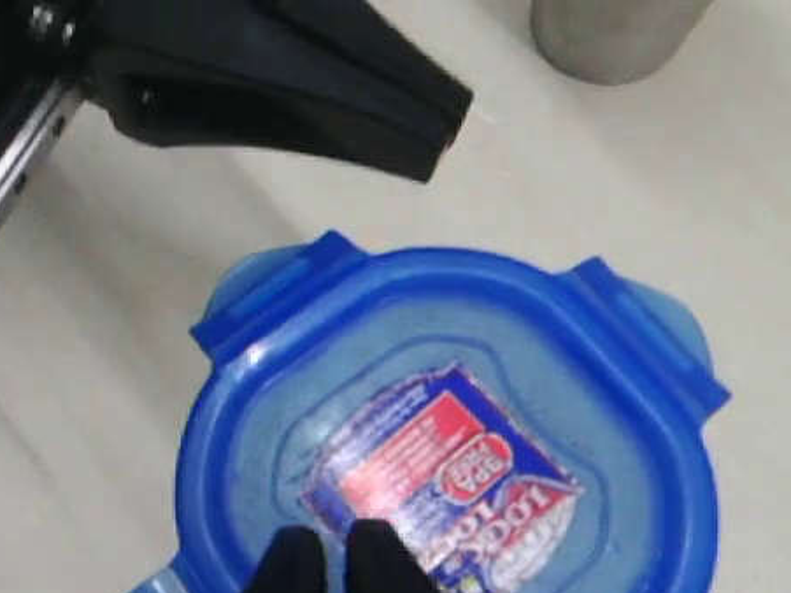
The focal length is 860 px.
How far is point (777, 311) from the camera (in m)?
0.31
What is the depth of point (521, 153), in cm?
33.0
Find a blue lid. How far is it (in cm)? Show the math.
Position in the image: (563, 404)
Opposite edges: (176, 480), (718, 531)
Span in the image = sqrt((718 - 176)^2 + (531 - 480)^2) = 544 px
Real span ≈ 8.4 cm
Depth = focal length * real span / span in the image = 860 * 8.4 / 544 = 13.3 cm
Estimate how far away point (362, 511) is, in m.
0.14
